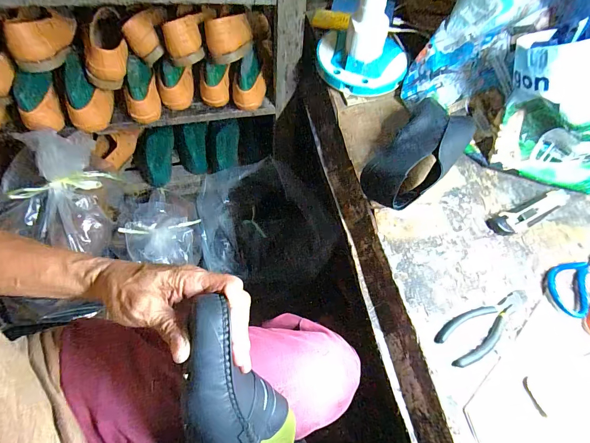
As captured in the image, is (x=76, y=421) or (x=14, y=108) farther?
(x=14, y=108)

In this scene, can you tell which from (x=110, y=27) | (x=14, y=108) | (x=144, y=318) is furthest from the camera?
(x=110, y=27)

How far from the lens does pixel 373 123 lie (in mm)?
577

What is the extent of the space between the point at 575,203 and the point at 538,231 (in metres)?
0.105

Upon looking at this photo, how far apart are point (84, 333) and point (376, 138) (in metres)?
0.544

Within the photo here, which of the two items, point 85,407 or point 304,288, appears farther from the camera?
point 304,288

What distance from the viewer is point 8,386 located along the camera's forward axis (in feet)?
0.929

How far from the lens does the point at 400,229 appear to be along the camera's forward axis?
473 millimetres

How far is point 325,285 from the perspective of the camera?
0.903 meters

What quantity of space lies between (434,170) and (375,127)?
0.143 m

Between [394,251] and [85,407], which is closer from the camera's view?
[85,407]

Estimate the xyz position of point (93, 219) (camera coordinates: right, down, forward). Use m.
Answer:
(-0.441, -0.005, 0.679)

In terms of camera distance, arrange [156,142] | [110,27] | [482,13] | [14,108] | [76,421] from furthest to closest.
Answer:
[156,142] → [110,27] → [14,108] → [482,13] → [76,421]

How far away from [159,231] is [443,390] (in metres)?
0.637

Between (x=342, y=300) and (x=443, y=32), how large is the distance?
0.658 meters

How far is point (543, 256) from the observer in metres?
0.471

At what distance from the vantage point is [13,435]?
0.260 metres

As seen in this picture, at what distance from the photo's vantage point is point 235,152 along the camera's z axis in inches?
38.29

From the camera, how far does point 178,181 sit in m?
0.958

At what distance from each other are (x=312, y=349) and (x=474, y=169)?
0.411 meters

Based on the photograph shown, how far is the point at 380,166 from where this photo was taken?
1.536 feet

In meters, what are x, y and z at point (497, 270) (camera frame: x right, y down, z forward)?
(0.296, 0.071, 0.454)

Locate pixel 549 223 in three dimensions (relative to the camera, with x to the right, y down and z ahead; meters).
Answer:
(0.408, 0.004, 0.498)
